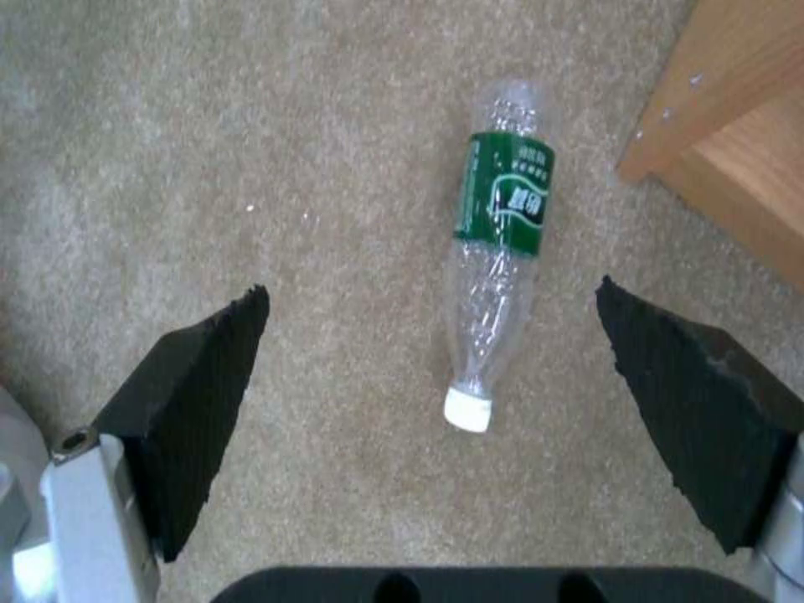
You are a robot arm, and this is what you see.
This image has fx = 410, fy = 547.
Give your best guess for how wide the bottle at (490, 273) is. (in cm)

6 centimetres

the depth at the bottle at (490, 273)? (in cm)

28 centimetres

